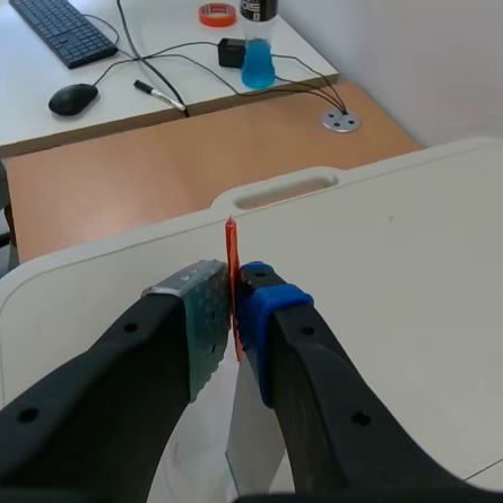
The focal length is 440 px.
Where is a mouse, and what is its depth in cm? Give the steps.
Position in the image: (71, 98)
Edge pixels: (63, 88), (84, 109)
Span in the image = sqrt((84 - 63)**2 + (109 - 88)**2) = 30 px
Real span ~ 5.5 cm
Depth = focal length * real span / span in the image = 440 * 5.5 / 30 = 80.7 cm
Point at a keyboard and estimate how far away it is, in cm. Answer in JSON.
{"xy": [79, 44], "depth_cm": 95.3}
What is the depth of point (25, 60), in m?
0.937
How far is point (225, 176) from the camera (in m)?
0.749
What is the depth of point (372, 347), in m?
0.319
